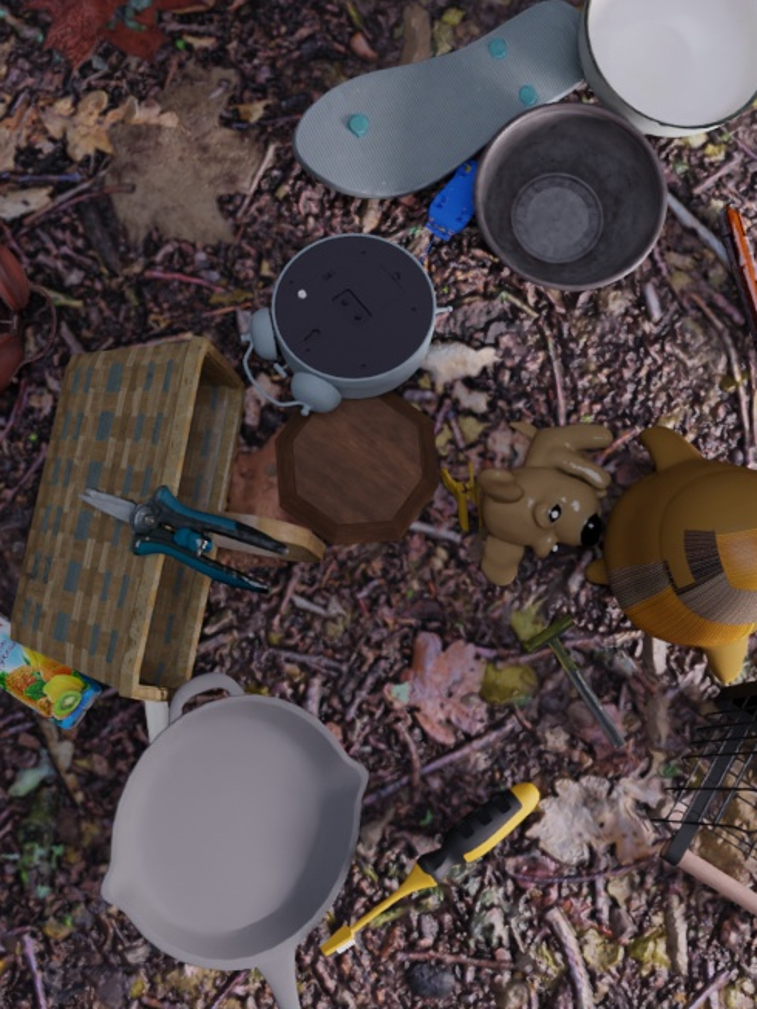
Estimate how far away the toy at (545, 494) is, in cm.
105.6
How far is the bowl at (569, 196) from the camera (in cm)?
108.7
